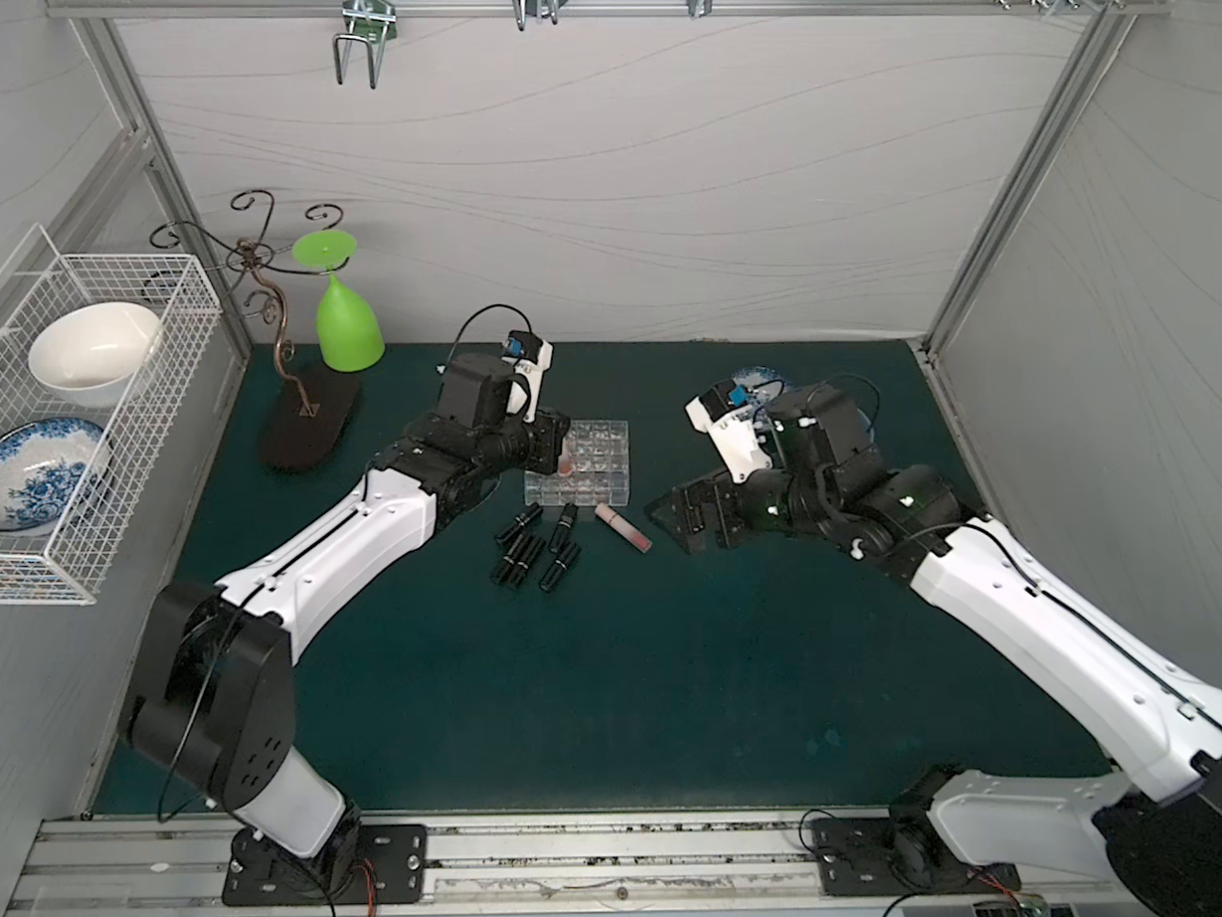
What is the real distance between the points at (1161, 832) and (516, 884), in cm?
56.0
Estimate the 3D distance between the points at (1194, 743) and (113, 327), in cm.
90.3
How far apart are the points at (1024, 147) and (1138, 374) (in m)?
0.359
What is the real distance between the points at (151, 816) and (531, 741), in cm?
40.8
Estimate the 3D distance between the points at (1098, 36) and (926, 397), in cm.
53.3
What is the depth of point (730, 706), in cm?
85.6
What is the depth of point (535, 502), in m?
1.022
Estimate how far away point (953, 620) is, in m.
0.521
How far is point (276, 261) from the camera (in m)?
0.889
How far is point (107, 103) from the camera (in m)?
0.903
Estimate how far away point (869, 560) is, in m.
0.535
